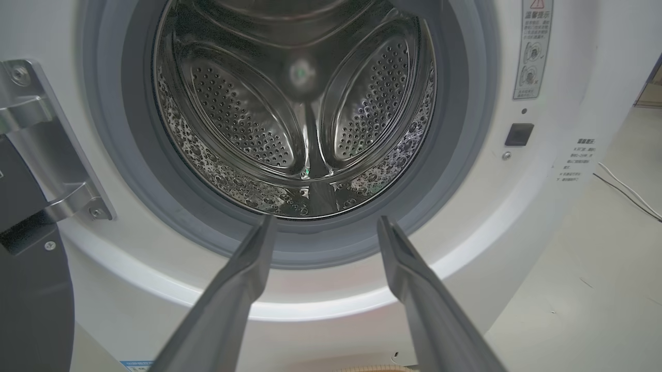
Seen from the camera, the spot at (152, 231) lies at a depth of 246mm.
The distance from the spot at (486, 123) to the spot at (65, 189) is 353mm.
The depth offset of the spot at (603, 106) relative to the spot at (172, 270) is -88mm.
